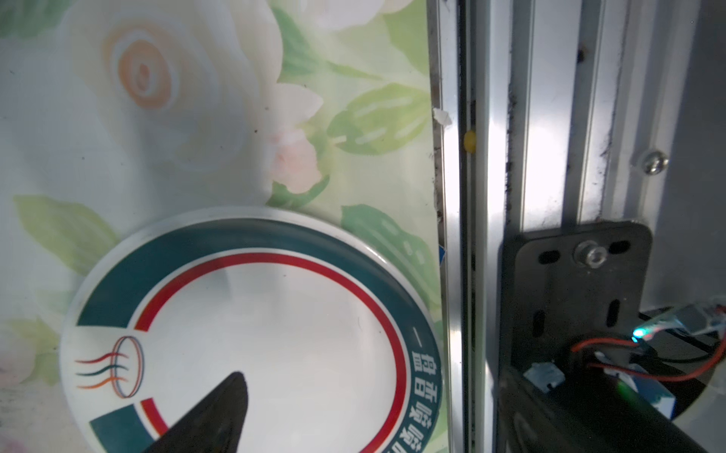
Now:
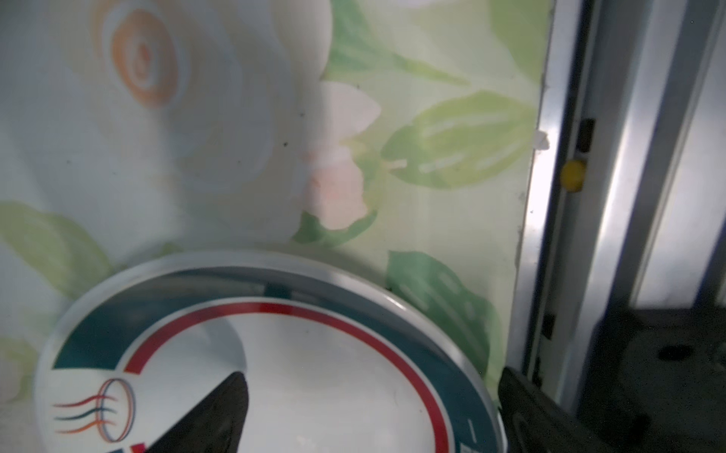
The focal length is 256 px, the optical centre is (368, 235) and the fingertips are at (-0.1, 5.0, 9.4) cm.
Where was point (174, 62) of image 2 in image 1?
[167, 76]
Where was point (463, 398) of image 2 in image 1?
[408, 312]
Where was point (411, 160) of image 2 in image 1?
[349, 135]
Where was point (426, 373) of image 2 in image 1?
[379, 297]
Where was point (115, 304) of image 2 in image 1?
[125, 265]
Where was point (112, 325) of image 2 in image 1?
[124, 286]
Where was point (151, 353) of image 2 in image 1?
[157, 311]
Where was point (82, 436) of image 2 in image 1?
[99, 391]
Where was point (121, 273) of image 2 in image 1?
[127, 239]
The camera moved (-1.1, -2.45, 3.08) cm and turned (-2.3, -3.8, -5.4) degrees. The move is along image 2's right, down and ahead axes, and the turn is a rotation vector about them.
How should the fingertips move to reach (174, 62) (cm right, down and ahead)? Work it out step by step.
Same point in image 1: (167, 76)
Lens distortion: small
Without the rotation = (167, 76) rotated by (2.3, 3.8, 5.4) degrees = (204, 52)
Shift in x = 204 - 174 = 30 px
Pixels from centre = 204 - 368 = -164 px
Depth = (focal length * move right - pixels from centre * move ahead) / shift = (256 * (-1.1) - (-164) * 3.08) / 30 = (-281.6 - (-505.12)) / 30 = 223.52 / 30 = 7.5 cm
Right of the camera ≈ -5.7 cm
Down from the camera ≈ -4.7 cm
From the fingertips = (right, down, depth) - fingertips = (-5.7, -4.7, 7.5) - (-0.1, 5.0, 9.4) = (-5.6, -9.7, -1.9) cm
Between the fingers? no
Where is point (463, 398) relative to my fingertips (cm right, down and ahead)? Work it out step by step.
Same point in image 1: (408, 312)
Lens distortion: small
Without the rotation = (408, 312) rotated by (2.3, 3.8, 5.4) degrees = (418, 306)
Shift in y = 306 - 398 = -92 px
Pixels from centre = 306 - 235 = 71 px
Depth = (focal length * move down - pixels from centre * move ahead) / shift = (256 * (-2.45) - 71 * 3.08) / (-92) = (-627.2 - 218.68) / (-92) = -845.88 / (-92) = 9.2 cm
Right of the camera ≈ 3.4 cm
Down from the camera ≈ 5.4 cm
From the fingertips = (right, down, depth) - fingertips = (3.4, 5.4, 9.2) - (-0.1, 5.0, 9.4) = (3.5, 0.4, -0.2) cm
Between the fingers? maybe
